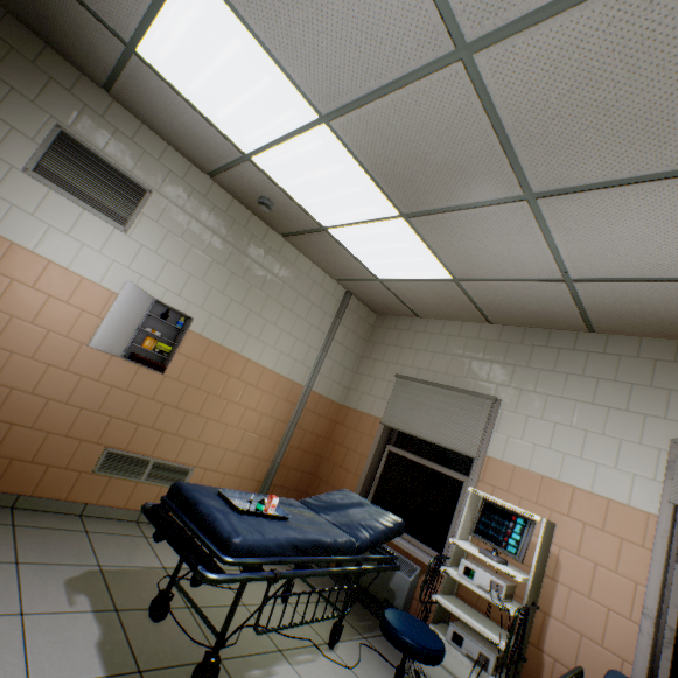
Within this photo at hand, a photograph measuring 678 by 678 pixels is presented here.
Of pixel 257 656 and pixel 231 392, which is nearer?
pixel 257 656

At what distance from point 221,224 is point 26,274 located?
5.55 ft

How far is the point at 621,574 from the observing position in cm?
283

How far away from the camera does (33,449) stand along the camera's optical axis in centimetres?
305

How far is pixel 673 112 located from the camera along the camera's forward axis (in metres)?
1.57

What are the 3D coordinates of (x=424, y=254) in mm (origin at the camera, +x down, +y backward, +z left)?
(-798, -3480, -801)

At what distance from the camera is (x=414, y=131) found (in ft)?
7.20

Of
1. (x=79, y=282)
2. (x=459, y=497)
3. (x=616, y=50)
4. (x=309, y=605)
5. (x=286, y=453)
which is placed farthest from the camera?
(x=286, y=453)

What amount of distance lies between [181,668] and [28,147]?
365 cm

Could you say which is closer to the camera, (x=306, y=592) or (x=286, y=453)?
(x=306, y=592)

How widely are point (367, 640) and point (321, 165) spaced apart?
3975 mm

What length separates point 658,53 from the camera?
4.59 ft

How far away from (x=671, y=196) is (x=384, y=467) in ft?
12.2

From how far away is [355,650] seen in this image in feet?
10.1

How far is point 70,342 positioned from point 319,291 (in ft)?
8.88

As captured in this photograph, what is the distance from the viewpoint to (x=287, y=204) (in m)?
3.61

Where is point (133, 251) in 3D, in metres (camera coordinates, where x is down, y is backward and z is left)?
(-0.80, -3.35, 1.85)

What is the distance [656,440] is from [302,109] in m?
3.66

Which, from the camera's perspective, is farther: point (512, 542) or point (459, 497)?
point (459, 497)

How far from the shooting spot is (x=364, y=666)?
9.54 ft

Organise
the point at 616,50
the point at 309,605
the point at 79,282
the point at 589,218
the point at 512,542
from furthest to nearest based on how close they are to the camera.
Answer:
the point at 309,605
the point at 79,282
the point at 512,542
the point at 589,218
the point at 616,50

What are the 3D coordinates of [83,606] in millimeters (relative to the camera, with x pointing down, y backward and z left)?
(1593, -2301, 1530)

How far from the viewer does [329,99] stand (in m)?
2.22
